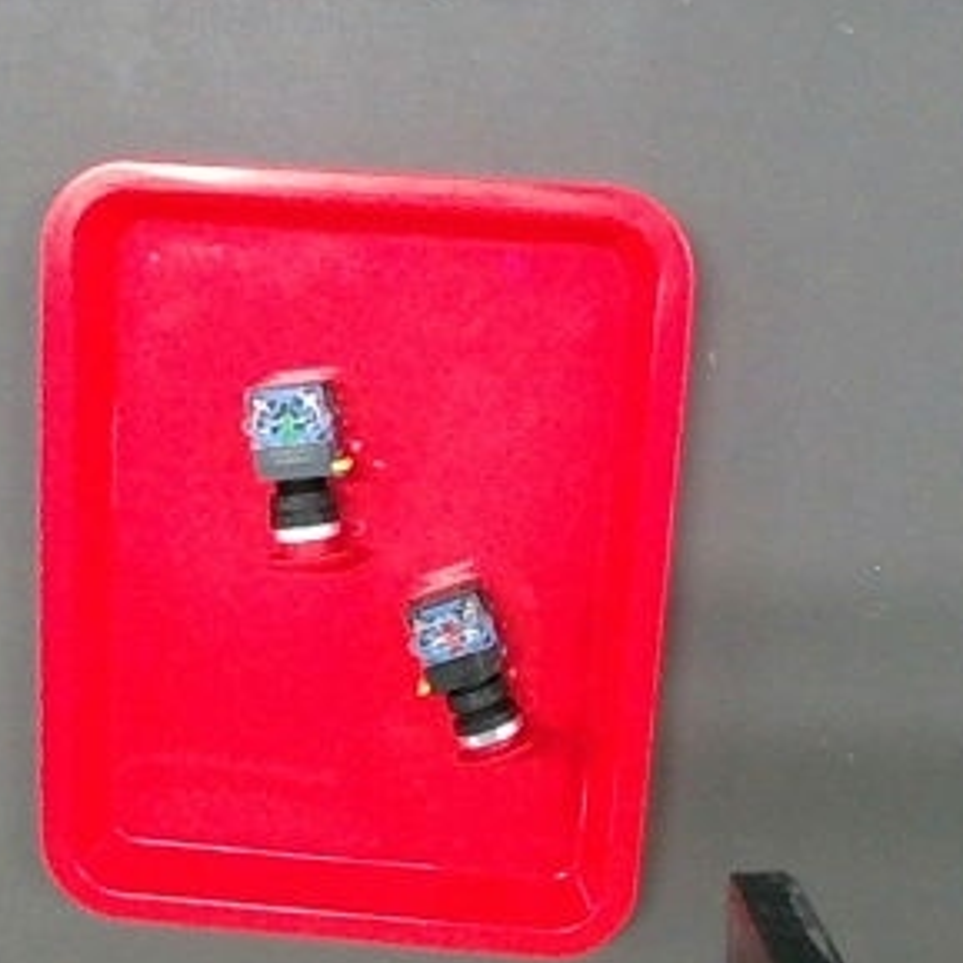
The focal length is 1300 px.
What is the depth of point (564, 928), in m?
0.571
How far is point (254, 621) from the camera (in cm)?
58.0
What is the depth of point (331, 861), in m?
0.596
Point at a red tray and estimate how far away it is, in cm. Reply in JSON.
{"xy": [251, 768], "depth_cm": 59.2}
